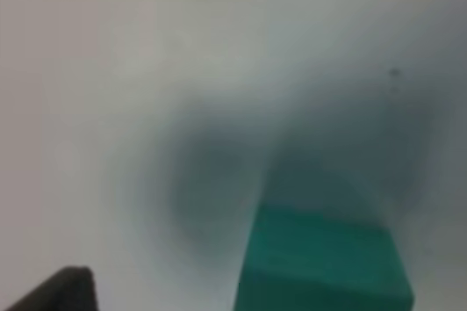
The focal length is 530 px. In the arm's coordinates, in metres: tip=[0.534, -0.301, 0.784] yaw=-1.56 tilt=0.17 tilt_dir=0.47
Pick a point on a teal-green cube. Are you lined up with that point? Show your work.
Teal-green cube: at (320, 298)
Going straight down, the gripper lands at: (285, 295)
Error right in the picture ≈ 0.008 m
Error up in the picture ≈ 0.001 m
Picture right, in the arm's axes = (cos(yaw), sin(yaw)) = (cos(-1.56), sin(-1.56)) = (0.011, -1.000)
Picture up, in the arm's axes = (-sin(yaw), cos(yaw)) = (1.000, 0.011)
Move = error right × picture right + error up × picture up = 0.008 × (0.011, -1.000) + 0.001 × (1.000, 0.011) = (0.001, -0.008) m
Target = tip + move = (0.534, -0.301) + (0.001, -0.008) = (0.535, -0.309) m
Length of the move = √(0.001² + (-0.008)²) = 0.008 m
Lined up (within 0.02 m)? 0.008 < 0.02, so yes
